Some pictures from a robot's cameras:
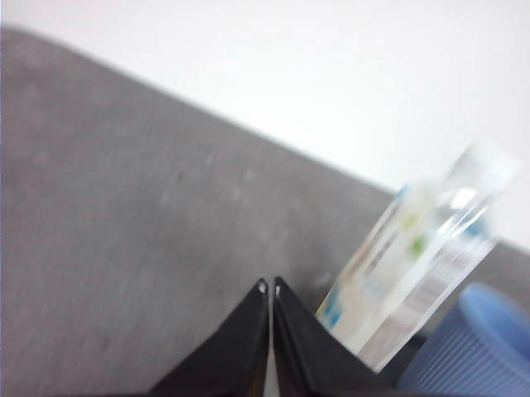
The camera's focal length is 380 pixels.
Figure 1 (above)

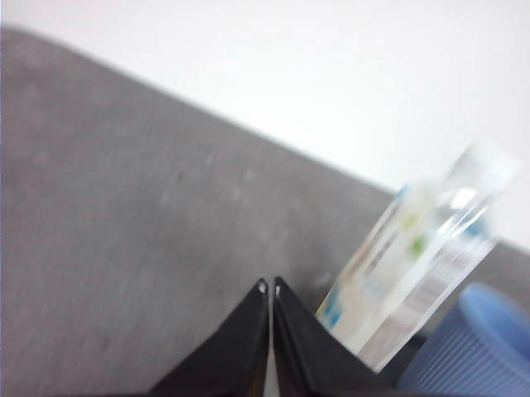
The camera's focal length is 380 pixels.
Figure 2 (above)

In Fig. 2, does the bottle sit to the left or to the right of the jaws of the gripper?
Right
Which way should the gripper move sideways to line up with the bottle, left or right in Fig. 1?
Right
